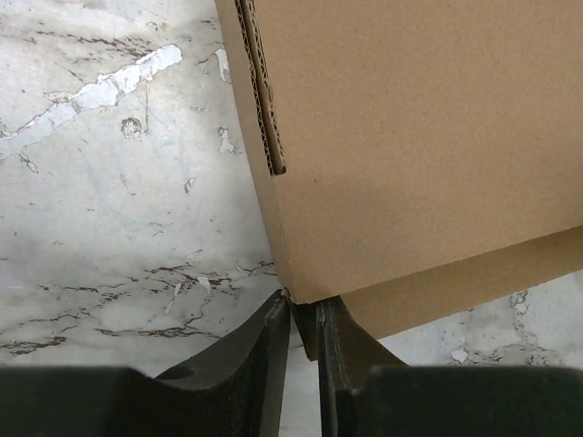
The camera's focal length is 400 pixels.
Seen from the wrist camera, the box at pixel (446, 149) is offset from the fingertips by 4.8 cm to the right.
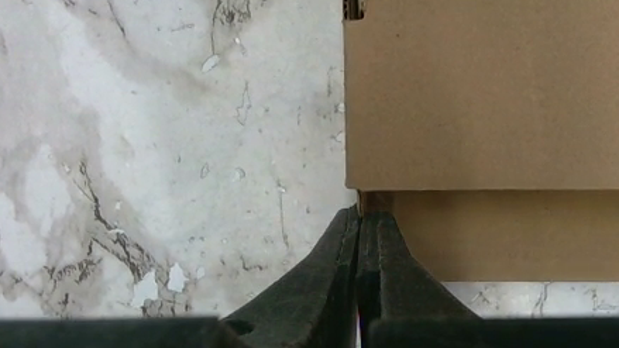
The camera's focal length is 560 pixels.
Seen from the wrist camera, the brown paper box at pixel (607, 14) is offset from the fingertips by 5.7 cm to the right.
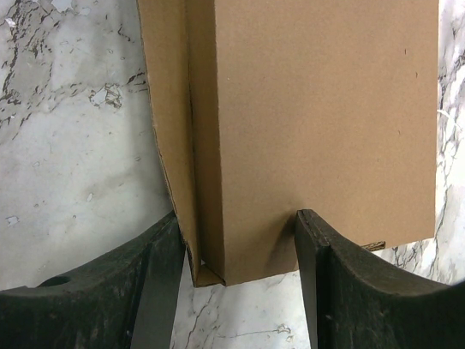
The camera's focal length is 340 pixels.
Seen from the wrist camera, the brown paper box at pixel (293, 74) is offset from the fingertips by 2.3 cm to the right.
